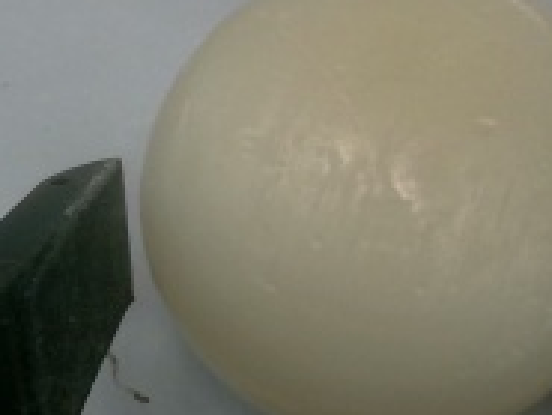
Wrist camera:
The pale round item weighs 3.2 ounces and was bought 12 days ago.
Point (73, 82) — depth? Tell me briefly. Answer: Somewhere near 133 millimetres.
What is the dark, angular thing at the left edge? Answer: A gripper finger
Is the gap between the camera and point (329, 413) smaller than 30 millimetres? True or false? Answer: false
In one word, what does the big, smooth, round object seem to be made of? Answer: Soap
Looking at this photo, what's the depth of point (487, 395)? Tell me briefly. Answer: Looks like 66 millimetres.
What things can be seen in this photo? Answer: A round cream soap, a dark gripper finger, a bit of thread, a pale surface
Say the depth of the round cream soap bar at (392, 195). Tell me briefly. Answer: 67 millimetres.
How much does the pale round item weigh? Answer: 3.2 ounces
